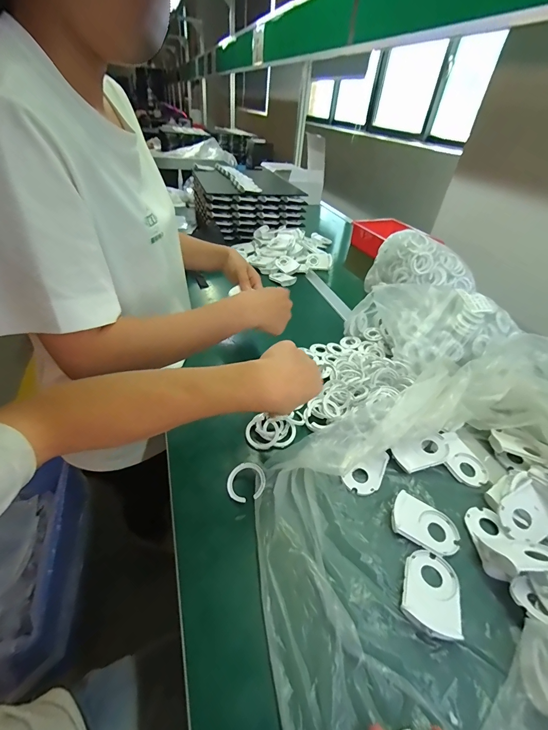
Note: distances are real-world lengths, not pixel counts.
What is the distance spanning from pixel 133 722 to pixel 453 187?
201.5 centimetres

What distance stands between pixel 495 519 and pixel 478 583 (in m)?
0.093

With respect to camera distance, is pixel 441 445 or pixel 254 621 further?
pixel 441 445

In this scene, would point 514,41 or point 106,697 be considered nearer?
point 106,697

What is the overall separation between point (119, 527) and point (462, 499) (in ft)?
3.322

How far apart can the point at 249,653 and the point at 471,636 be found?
229mm

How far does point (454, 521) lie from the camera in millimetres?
426

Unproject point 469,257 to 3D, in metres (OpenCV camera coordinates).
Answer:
(1.035, -0.567, 1.689)

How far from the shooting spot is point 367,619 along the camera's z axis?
33.3 centimetres

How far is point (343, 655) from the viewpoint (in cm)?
30.1

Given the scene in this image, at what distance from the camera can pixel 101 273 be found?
1.205 feet

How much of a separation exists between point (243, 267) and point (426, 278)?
1.547 feet

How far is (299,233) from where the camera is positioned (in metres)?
1.168

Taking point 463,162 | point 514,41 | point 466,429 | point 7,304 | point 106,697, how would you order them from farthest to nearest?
point 463,162 > point 514,41 > point 466,429 > point 106,697 > point 7,304

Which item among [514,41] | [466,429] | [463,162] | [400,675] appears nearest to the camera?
[400,675]

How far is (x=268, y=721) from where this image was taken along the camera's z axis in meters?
0.270

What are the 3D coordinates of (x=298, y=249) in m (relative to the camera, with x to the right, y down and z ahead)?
(0.089, -0.410, 1.135)

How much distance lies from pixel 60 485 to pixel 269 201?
122.1 cm

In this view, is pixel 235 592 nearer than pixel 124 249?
Yes

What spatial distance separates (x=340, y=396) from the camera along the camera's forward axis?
545 millimetres

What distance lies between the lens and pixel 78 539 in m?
0.984

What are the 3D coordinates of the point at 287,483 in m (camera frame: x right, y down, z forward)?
(0.018, 0.160, 0.432)

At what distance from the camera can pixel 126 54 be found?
408 mm
